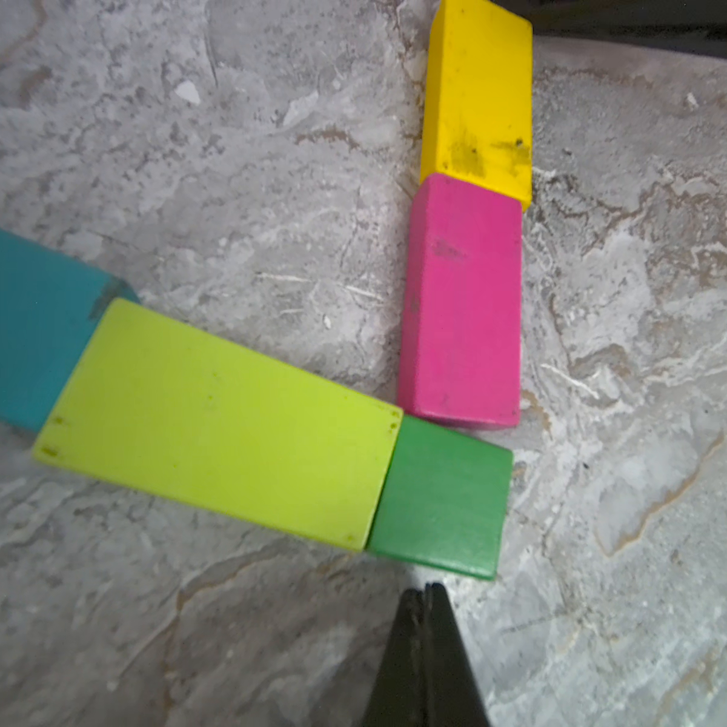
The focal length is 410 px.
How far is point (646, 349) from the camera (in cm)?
13.9
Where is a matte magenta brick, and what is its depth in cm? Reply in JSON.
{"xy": [464, 263], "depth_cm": 10.3}
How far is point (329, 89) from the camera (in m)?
0.114
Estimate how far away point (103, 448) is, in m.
0.070
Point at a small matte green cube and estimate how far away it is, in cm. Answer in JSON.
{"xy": [440, 516], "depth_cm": 8.9}
